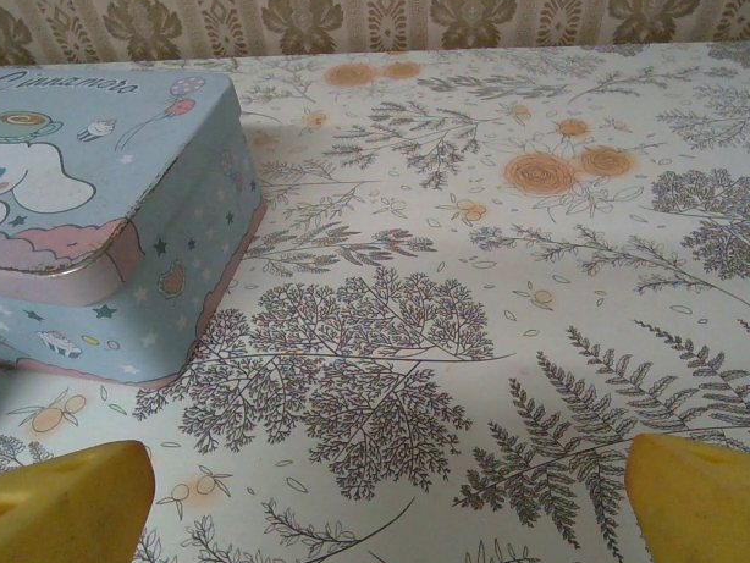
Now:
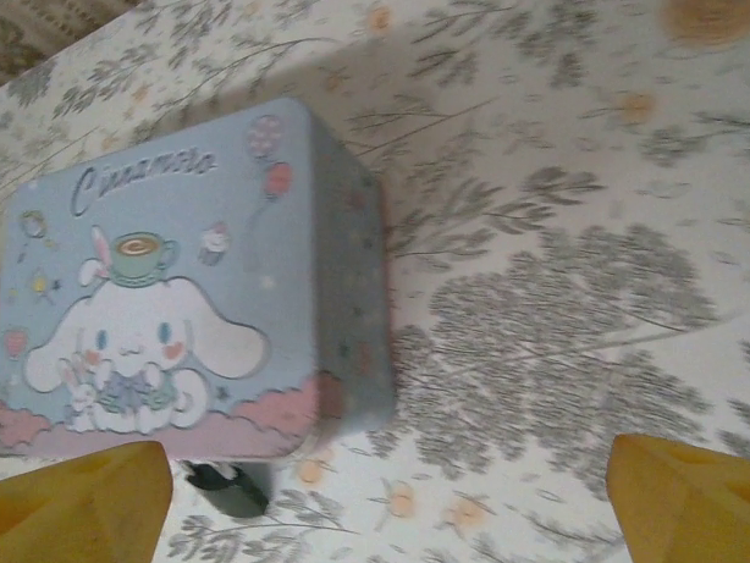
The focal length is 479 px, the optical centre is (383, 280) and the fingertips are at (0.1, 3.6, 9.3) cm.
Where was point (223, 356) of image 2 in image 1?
[41, 197]
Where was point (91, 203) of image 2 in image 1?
[4, 88]
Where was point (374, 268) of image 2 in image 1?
[226, 242]
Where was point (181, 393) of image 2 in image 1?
out of view
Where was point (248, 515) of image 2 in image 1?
out of view
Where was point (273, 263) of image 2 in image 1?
[140, 148]
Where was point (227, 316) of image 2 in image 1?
[69, 173]
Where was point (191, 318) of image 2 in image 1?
[33, 169]
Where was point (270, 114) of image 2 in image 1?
[201, 77]
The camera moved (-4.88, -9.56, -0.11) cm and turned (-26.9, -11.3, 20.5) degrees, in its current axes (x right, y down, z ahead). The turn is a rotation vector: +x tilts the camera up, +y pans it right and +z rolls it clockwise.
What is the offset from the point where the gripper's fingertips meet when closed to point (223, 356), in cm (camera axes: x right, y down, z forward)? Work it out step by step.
Same point in image 1: (41, 197)
Lens distortion: small
Without the rotation = (41, 197) rotated by (26.9, 11.3, -20.5) degrees = (85, 82)
Disparity in y = 82 - 356 = -274 px
Pixels from centre = 82 - 280 = -198 px
Depth = (focal length · move down - pixels from centre · move ahead) / disparity = (479 · (-9.56) - (-198) · (-0.11)) / (-274) = (-4579.24 - 21.78) / (-274) = -4601.02 / (-274) = 16.8 cm
Right of the camera = (x - centre x) · depth / focal length = (223 - 383) · 16.8 / 479 = -5.6 cm
Down from the camera = (y - centre y) · depth / focal length = (356 - 280) · 16.8 / 479 = 2.7 cm
From the fingertips = (right, down, depth) - fingertips = (-5.6, 2.7, 16.8) - (0.1, 3.6, 9.3) = (-5.7, -0.9, 7.5) cm
Between the fingers? no
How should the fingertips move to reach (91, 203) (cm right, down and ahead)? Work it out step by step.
Same point in image 1: (4, 88)
Lens distortion: small
Without the rotation = (4, 88) rotated by (26.9, 11.3, -20.5) degrees = (-20, -20)
Disparity in y = -20 - 203 = -223 px
Pixels from centre = -20 - 280 = -300 px
Depth = (focal length · move down - pixels from centre · move ahead) / disparity = (479 · (-9.56) - (-300) · (-0.11)) / (-223) = (-4579.24 - 33) / (-223) = -4612.24 / (-223) = 20.7 cm
Right of the camera ≈ -12.8 cm
Down from the camera ≈ -3.4 cm
From the fingertips = (right, down, depth) - fingertips = (-12.8, -3.4, 20.7) - (0.1, 3.6, 9.3) = (-12.9, -7.0, 11.4) cm
Between the fingers? no
